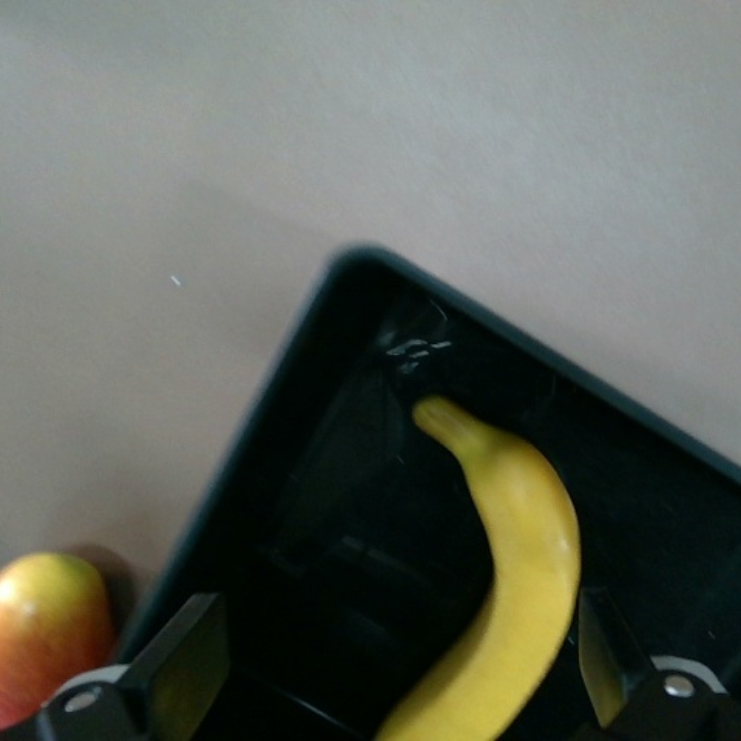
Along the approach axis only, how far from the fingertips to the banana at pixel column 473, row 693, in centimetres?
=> about 8.6 centimetres
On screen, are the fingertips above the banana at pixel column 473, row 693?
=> yes
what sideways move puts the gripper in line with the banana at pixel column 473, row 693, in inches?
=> right: 0.9 inches
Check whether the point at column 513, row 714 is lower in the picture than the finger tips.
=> yes
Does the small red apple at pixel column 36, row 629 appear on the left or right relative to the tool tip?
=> left
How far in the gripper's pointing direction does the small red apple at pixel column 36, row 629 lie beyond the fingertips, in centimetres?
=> about 9.1 centimetres
